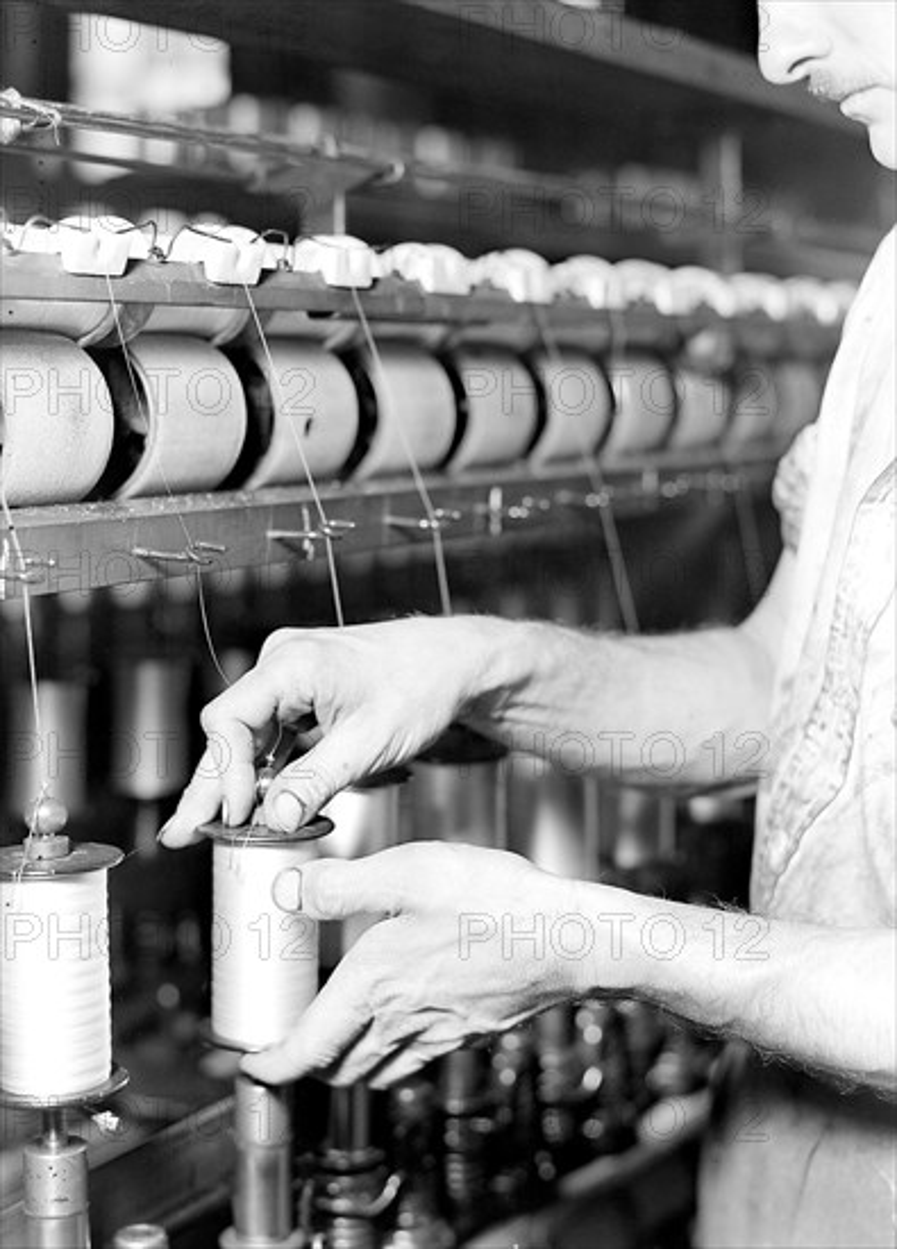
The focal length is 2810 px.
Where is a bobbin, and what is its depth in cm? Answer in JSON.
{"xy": [257, 843], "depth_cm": 130.1}
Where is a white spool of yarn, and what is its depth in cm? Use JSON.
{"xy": [257, 945], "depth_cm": 134.6}
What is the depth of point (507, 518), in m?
1.659
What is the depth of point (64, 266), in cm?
126.0
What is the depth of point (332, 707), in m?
1.342
